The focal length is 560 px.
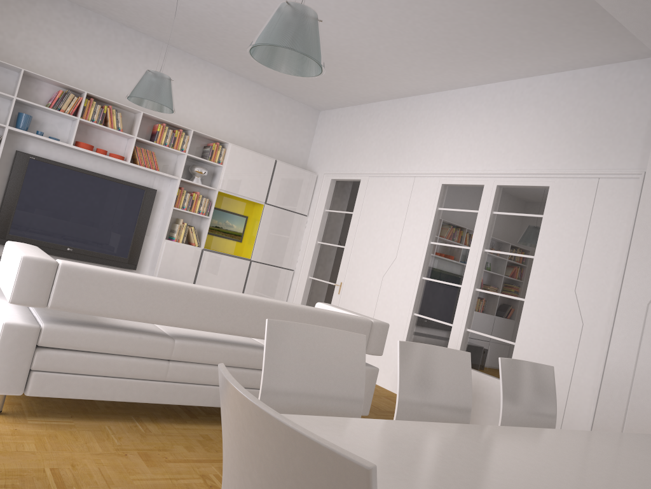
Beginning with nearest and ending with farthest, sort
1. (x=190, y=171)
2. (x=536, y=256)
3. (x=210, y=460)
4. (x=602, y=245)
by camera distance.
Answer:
(x=210, y=460) → (x=602, y=245) → (x=536, y=256) → (x=190, y=171)

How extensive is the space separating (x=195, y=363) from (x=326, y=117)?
578 cm

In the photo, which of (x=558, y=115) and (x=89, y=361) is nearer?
(x=89, y=361)

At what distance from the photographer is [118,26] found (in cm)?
703

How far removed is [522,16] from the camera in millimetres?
4559

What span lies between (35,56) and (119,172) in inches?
63.1

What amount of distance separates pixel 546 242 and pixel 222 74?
16.3ft

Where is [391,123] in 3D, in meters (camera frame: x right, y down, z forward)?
(0.85, -1.42, 7.31)

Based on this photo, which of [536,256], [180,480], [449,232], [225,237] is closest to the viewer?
[180,480]

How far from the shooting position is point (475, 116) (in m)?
6.15

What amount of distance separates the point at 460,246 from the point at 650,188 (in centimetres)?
202

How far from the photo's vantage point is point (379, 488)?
121 centimetres

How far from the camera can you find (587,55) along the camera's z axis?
496 cm

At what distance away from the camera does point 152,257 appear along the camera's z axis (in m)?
7.38

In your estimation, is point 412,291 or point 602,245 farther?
point 412,291

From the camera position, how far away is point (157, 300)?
3.32 meters

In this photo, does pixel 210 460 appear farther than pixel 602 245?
No

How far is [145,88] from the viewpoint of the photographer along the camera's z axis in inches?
203

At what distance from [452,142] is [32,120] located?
4821 millimetres

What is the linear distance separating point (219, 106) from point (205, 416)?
202 inches

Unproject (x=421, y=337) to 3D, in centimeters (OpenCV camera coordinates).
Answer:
(104, 114, 611)

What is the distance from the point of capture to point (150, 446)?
304cm

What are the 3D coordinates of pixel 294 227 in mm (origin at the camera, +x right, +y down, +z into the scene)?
(-462, -74, 8276)
